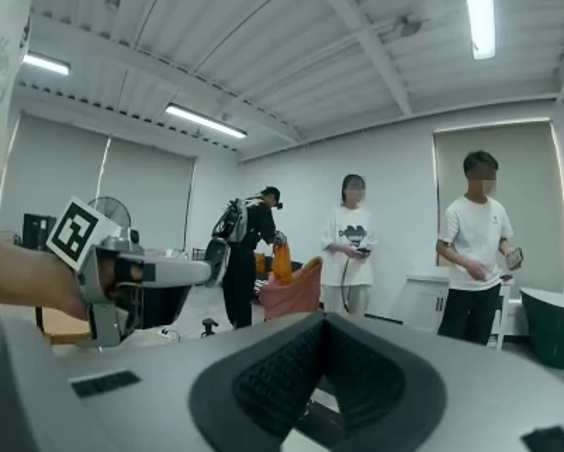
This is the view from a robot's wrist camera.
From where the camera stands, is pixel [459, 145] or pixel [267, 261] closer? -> pixel [459, 145]
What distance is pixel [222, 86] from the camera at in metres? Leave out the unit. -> 2.42
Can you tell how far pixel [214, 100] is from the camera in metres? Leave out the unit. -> 2.46
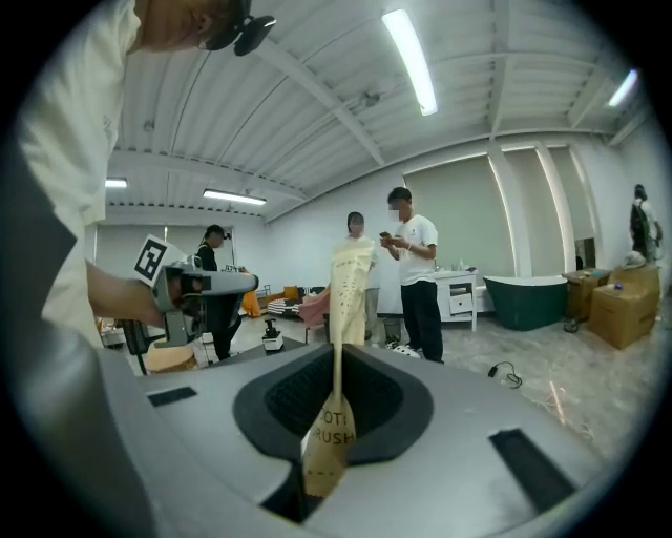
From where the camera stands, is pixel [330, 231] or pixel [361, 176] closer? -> pixel [361, 176]
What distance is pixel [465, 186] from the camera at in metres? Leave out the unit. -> 2.01
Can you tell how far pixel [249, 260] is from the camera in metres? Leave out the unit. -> 4.32
